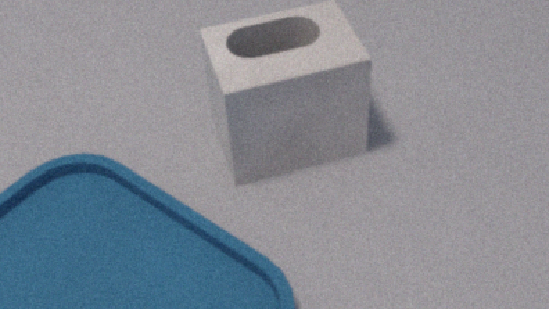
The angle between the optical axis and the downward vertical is 42°.
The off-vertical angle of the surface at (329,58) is 90°.
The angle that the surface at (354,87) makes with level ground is 90°.
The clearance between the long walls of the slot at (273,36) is 1 inch.
